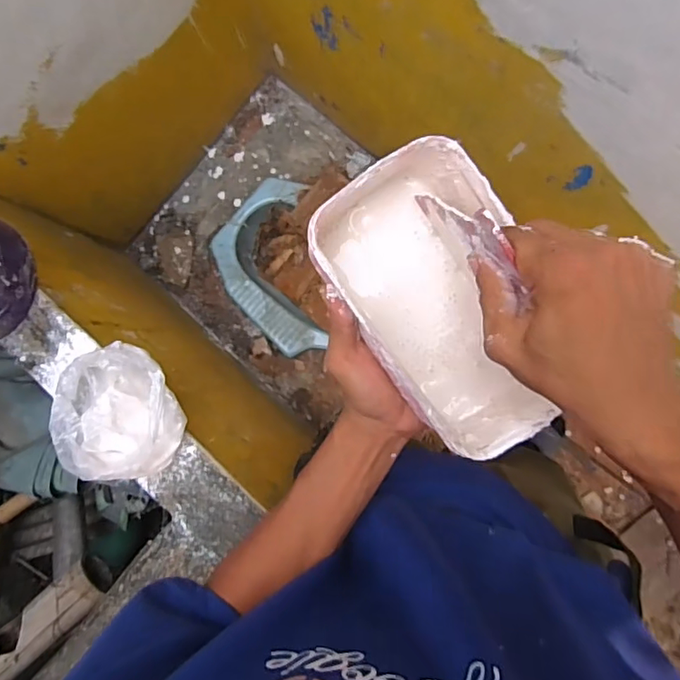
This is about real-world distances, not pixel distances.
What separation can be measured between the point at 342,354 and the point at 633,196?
22.95 inches

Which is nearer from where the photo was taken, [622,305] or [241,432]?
[622,305]

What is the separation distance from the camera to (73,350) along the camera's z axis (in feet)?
2.20

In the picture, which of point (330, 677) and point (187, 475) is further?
point (187, 475)

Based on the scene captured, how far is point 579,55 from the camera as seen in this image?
62.5 cm

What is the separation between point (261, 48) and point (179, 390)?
0.88m

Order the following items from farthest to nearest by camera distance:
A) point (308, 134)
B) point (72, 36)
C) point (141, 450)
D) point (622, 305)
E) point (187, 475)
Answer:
point (308, 134)
point (72, 36)
point (187, 475)
point (141, 450)
point (622, 305)

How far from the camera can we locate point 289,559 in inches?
15.85

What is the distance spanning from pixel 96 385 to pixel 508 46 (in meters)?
0.66

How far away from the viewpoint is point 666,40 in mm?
536

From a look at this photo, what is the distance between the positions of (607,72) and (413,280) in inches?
16.05

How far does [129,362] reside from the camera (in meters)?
0.60

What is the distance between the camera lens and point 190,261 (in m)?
1.37

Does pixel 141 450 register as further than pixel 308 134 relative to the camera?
No

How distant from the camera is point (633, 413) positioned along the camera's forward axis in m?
0.27

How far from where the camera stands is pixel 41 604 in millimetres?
767

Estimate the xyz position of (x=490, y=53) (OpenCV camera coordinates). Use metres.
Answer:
(0.191, -0.377, 0.729)

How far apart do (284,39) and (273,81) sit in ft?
0.67

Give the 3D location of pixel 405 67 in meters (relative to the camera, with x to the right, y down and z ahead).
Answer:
(0.102, -0.454, 0.907)

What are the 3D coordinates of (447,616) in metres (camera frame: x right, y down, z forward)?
(0.065, 0.175, 0.351)

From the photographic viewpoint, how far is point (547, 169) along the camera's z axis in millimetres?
866

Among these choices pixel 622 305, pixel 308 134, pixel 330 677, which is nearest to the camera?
pixel 622 305

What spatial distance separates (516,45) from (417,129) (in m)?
0.43
